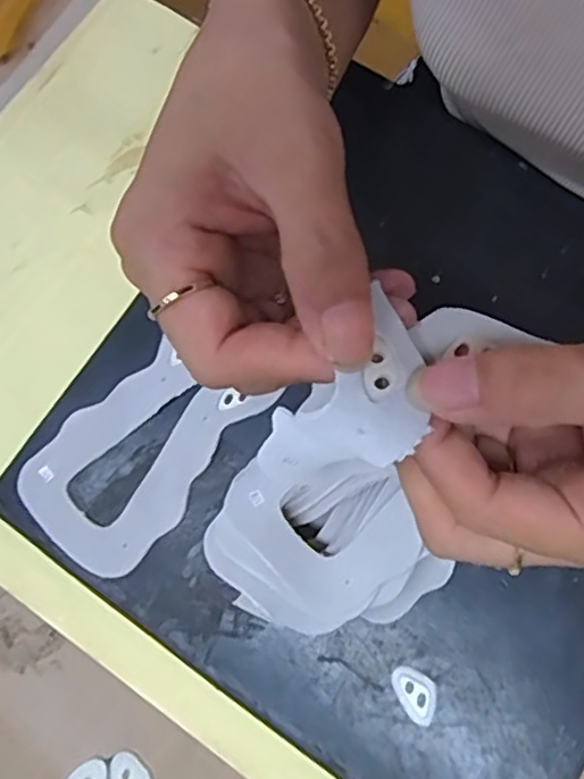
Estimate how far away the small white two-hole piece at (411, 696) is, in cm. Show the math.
Opposite edges: (397, 667), (428, 726)
Actual span ≈ 3.0 cm
Apparent span = √((428 − 397)² + (726 − 667)²) = 67 px
Focal length ≈ 680 px
Distance from the camera = focal length × actual span / apparent span = 680 × 3.0 / 67 = 30.4 cm
